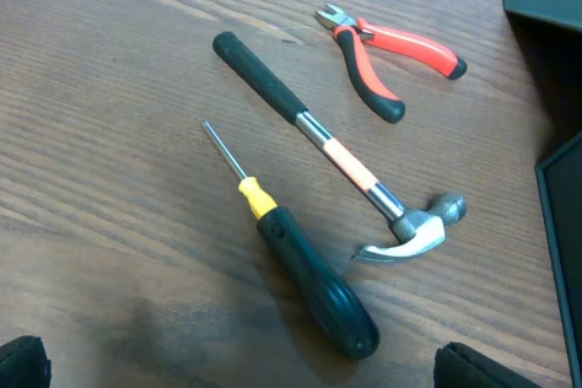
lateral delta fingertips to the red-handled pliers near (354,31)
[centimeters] right 7.5
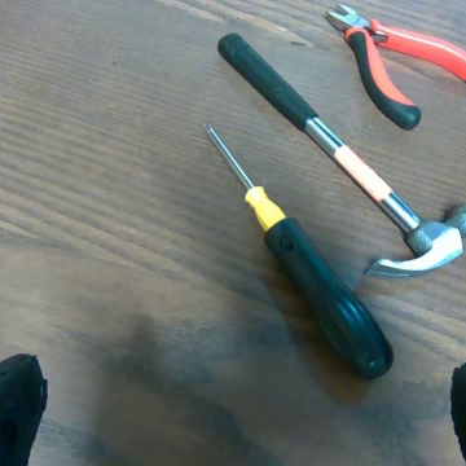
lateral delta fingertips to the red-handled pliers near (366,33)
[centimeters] right 7.5
